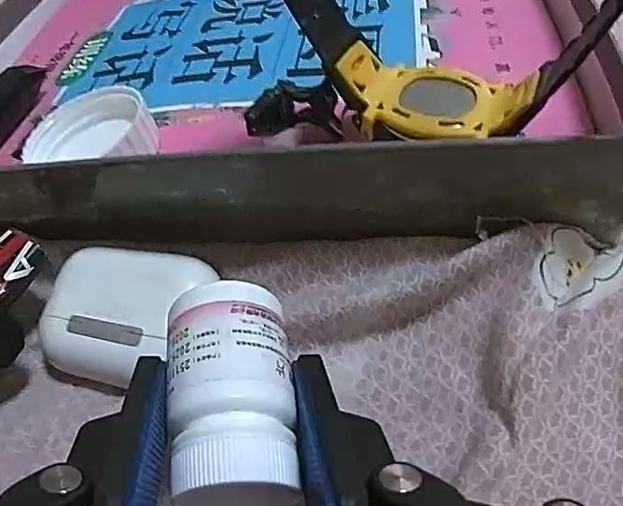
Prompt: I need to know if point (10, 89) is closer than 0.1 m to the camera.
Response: no

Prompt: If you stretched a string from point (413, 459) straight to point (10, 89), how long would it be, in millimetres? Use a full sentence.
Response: The distance separating point (413, 459) and point (10, 89) is roughly 227 mm.

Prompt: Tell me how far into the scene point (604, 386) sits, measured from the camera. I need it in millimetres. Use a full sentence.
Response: The z-distance from the camera to point (604, 386) is 122 mm.

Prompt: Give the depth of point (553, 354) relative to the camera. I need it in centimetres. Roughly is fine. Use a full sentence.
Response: The range from the camera to point (553, 354) is 13 cm.

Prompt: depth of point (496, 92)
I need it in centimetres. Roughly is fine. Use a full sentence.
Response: Point (496, 92) appears at a camera distance of 16 cm.

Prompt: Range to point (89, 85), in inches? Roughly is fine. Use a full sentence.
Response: Seen from the camera, point (89, 85) lies at a depth of 9 in.

